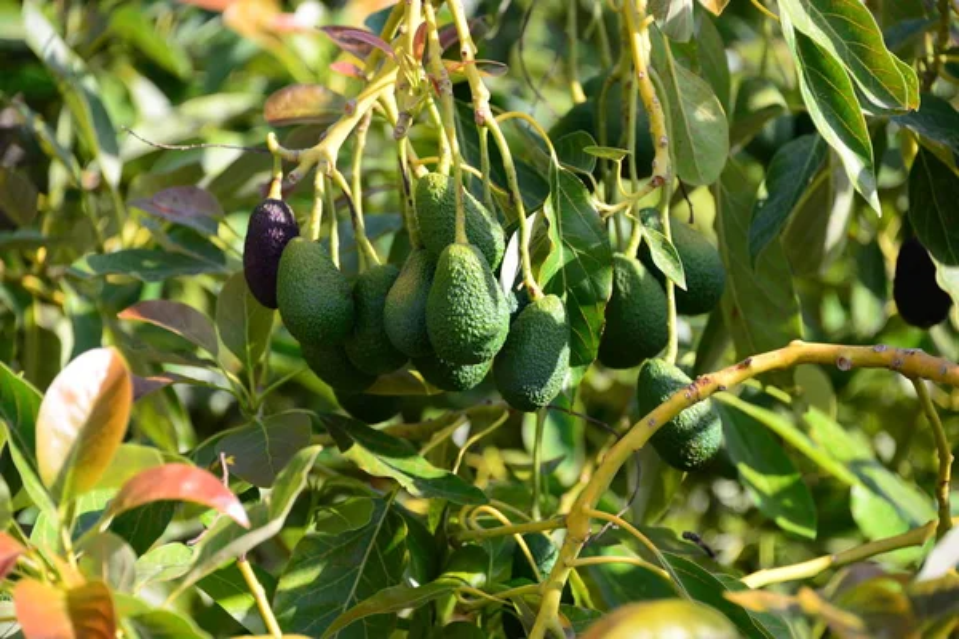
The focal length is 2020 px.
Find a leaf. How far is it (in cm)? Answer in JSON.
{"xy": [576, 262], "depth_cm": 161.2}
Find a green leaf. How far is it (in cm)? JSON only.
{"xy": [835, 111], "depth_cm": 161.1}
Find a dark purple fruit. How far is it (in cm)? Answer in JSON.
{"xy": [267, 248], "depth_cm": 160.8}
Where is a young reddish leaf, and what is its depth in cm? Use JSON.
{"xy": [83, 420], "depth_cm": 135.8}
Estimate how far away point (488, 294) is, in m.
1.50
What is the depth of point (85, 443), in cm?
135.8
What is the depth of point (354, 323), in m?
1.60
